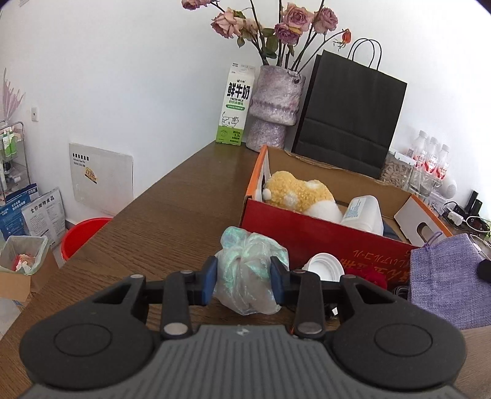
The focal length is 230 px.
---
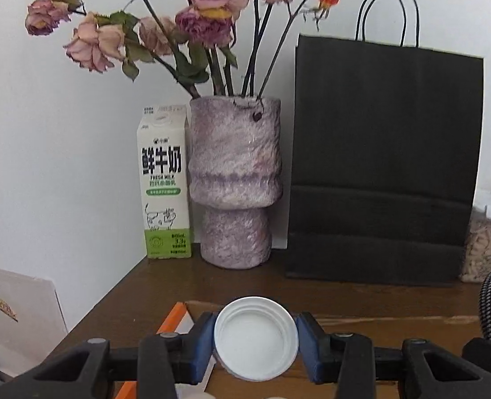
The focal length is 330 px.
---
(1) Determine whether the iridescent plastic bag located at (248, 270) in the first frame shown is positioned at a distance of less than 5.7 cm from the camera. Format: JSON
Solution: {"result": false}
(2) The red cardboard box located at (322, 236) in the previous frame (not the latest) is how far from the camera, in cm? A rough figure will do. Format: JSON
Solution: {"result_cm": 21}
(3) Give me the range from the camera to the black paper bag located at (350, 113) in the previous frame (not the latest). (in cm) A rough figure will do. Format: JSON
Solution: {"result_cm": 53}
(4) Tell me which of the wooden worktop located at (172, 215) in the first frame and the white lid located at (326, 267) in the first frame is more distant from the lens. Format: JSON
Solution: {"result": "wooden worktop"}
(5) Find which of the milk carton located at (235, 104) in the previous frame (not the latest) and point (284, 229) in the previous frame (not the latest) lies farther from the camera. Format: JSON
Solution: {"result": "milk carton located at (235, 104) in the previous frame (not the latest)"}
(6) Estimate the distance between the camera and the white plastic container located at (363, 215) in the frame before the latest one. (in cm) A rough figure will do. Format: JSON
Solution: {"result_cm": 23}
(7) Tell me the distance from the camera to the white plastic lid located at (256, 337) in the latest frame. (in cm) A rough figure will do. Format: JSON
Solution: {"result_cm": 13}
